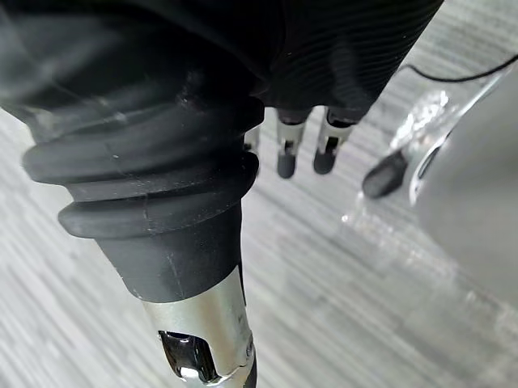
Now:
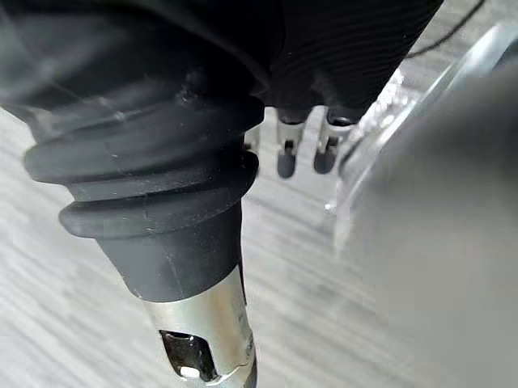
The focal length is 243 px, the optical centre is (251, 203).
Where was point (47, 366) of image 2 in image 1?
[52, 335]
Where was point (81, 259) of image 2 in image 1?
hidden
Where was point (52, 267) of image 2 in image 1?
[73, 240]
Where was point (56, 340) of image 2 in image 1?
[65, 311]
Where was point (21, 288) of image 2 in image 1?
[40, 256]
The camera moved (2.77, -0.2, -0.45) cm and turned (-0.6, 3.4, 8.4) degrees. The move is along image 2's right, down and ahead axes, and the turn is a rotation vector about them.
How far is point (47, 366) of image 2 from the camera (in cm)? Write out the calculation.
Match in image 1: (52, 335)
Lens distortion: small
With the camera's turn undone = (52, 335) rotated by (0.6, -3.4, -8.4) degrees = (51, 368)
Shift in x = 51 − 47 = 4 px, too small to triangulate
Depth by eye ≈ 97.4 cm
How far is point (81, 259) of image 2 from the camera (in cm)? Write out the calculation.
Match in image 1: hidden, so can't triangulate
Depth by eye ≈ 80.5 cm
